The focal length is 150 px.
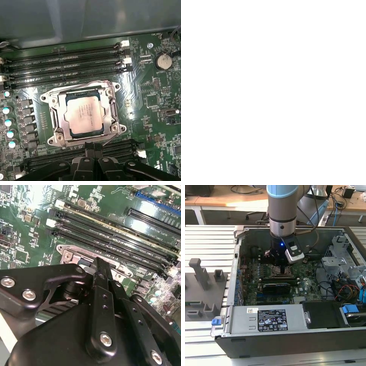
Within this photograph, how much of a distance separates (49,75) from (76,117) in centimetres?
6.2

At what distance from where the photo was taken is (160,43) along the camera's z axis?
0.204 m

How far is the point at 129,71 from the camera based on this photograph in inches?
7.16

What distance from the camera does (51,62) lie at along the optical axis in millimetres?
184

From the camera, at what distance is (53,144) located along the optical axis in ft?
0.612

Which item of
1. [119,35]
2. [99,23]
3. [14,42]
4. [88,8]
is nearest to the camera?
[88,8]

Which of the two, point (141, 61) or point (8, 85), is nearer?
point (8, 85)

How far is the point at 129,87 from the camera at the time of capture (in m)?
0.199

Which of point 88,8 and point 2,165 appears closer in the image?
point 88,8

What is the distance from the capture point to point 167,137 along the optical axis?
0.681ft

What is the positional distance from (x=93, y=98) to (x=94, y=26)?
81mm

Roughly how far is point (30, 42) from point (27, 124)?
100 mm

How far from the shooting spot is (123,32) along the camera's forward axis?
0.188 meters

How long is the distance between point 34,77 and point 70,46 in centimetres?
6.0

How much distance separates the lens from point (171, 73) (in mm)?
207

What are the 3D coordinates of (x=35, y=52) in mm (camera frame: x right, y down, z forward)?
(-68, -47, 183)

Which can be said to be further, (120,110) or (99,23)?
(120,110)

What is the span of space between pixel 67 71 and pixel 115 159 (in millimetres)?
116

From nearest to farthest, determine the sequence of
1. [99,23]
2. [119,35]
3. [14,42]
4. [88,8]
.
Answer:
[88,8], [99,23], [14,42], [119,35]

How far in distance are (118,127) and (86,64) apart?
0.090 m

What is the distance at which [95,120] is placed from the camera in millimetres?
186

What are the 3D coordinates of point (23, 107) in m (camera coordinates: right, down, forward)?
(-0.083, 0.021, 0.182)

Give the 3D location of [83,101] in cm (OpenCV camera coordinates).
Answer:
(-0.9, 1.4, 18.4)
